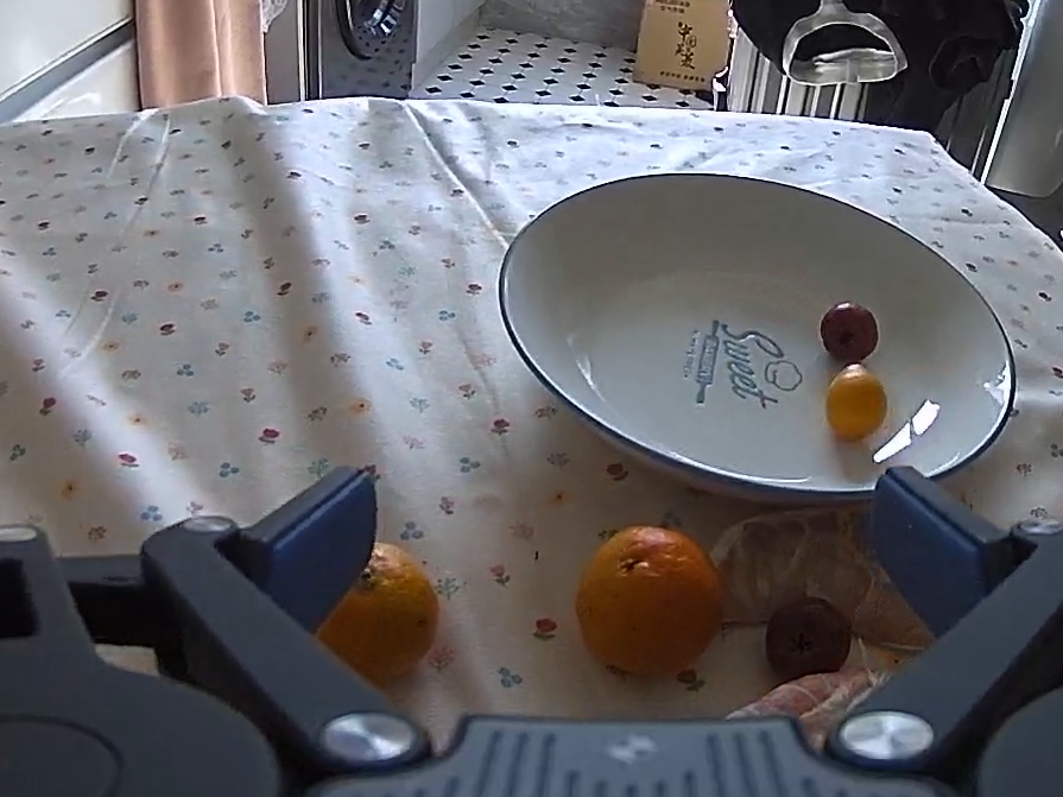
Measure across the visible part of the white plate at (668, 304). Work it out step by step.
True size ≈ 20.6 cm
Endpoints: (501, 284), (1012, 392)
Size in the image = √((1012 - 501)² + (392 - 284)²) = 522 px
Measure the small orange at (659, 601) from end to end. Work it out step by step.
True size ≈ 4.2 cm
Endpoints: (575, 601), (721, 601)
Size in the image = 721 - 575 = 146 px
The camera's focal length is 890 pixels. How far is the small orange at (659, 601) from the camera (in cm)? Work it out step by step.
Distance = focal length · true size / size in the image = 890 · 4.2 / 146 = 25.6 cm
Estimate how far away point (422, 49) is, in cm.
238.4
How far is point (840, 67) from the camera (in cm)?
128.7
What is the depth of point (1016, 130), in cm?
138.2
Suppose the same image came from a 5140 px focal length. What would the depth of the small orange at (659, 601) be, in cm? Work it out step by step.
Distance = focal length · true size / size in the image = 5140 · 4.2 / 146 = 147.9 cm
